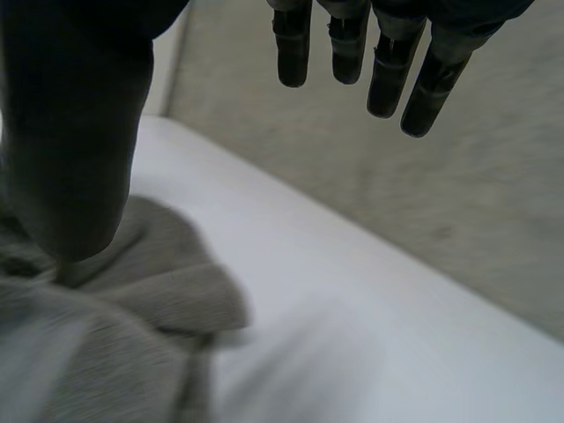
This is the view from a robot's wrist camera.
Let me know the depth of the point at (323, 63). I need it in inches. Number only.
28.1
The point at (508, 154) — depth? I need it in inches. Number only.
22.3
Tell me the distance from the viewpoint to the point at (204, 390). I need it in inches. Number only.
11.6
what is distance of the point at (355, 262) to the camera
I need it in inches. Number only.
22.8
